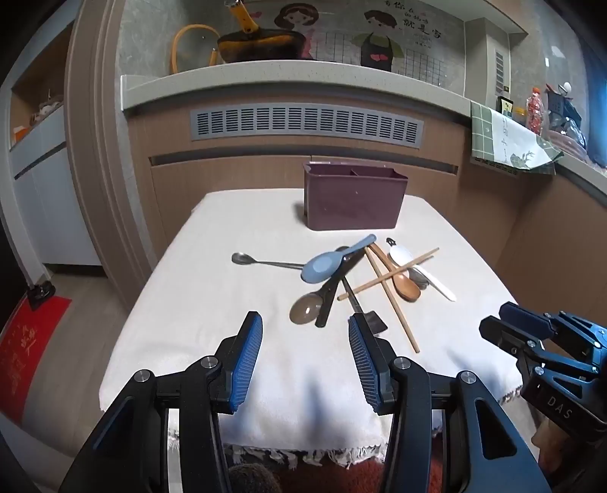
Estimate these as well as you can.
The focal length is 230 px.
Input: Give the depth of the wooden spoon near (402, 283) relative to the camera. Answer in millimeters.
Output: Approximately 304 millimeters.
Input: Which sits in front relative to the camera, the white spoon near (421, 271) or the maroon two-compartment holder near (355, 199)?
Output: The white spoon.
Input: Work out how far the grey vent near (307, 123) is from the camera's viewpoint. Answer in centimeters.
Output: Approximately 49.2 centimeters.
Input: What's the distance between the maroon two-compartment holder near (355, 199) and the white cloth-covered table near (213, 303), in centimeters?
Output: Approximately 28.3 centimeters.
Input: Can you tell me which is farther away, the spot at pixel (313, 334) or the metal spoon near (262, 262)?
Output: The metal spoon near (262, 262).
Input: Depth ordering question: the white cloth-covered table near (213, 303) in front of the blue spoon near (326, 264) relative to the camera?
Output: Yes.
